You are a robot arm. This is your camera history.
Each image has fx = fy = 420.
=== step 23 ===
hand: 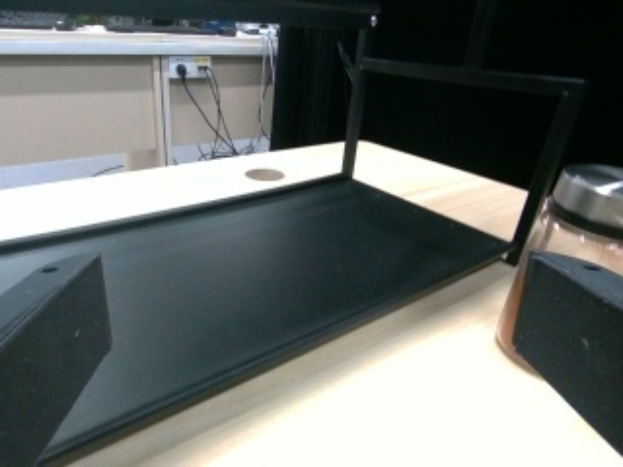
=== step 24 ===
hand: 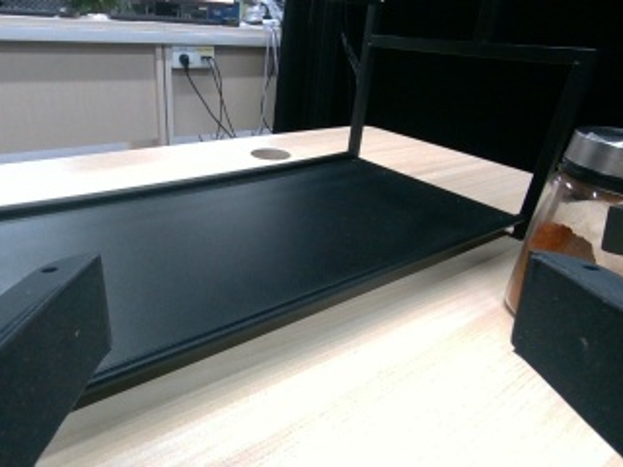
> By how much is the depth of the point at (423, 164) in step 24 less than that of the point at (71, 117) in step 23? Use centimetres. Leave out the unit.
90.8
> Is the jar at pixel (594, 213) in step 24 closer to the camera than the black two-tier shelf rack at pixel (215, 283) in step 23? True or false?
True.
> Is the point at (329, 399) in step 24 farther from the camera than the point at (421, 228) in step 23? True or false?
False.
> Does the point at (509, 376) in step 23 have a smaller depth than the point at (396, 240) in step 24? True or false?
True.
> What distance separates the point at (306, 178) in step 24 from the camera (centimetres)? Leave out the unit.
38.9
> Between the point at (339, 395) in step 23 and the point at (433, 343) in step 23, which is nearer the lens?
point at (339, 395) in step 23
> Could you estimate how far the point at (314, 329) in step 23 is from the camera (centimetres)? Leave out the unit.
21.5
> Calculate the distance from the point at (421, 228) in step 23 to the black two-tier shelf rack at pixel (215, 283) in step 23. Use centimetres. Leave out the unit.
18.0
